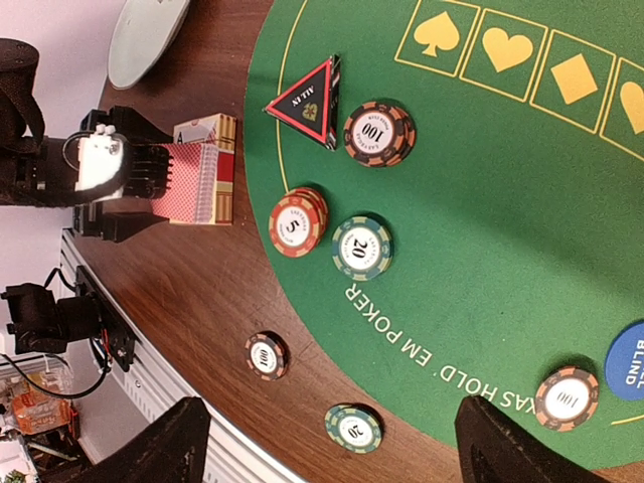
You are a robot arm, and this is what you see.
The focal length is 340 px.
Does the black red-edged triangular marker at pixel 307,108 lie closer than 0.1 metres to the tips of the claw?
nope
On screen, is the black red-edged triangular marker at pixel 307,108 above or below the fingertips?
above
